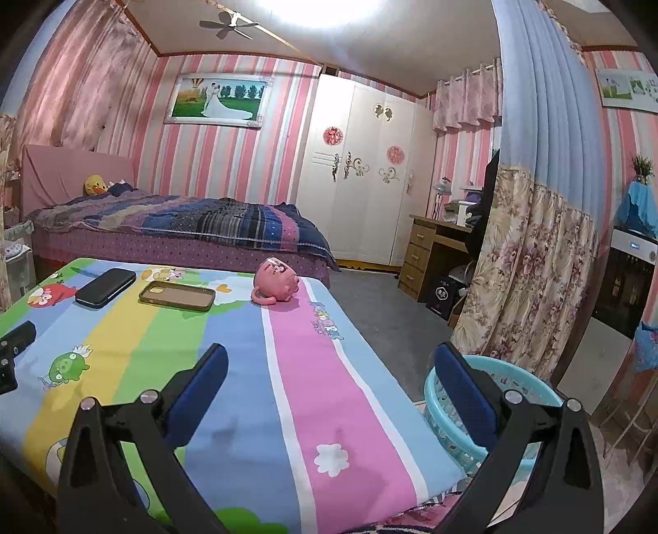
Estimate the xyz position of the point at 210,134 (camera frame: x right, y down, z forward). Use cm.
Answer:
(-147.5, -168.2, 256.0)

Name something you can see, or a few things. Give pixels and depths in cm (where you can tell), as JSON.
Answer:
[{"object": "olive phone case", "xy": [178, 296], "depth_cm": 41.6}, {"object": "black case", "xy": [106, 286]}, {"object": "cartoon-print tablecloth", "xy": [247, 370], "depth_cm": 28.9}, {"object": "pink mug", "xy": [278, 286], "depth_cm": 48.0}, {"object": "turquoise basket", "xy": [535, 394]}]

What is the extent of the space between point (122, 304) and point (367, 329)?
1363 mm

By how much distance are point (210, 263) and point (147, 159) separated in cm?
257.4

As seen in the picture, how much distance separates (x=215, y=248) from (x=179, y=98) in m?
2.749

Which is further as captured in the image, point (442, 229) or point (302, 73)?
point (302, 73)

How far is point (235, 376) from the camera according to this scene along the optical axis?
0.273 m

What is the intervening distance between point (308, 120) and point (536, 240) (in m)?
2.975

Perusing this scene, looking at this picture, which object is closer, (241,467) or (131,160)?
(241,467)

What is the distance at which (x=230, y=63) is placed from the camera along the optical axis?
2279 mm

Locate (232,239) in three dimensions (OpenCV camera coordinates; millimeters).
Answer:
(-464, -144, 1137)

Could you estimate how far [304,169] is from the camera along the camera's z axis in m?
2.439

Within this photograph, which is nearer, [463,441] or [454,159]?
[463,441]

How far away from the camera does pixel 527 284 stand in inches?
29.84

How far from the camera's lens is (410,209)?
2857 millimetres

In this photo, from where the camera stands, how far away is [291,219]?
1.573 m

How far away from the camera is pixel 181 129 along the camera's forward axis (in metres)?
2.422

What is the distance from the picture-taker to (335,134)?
2408 mm
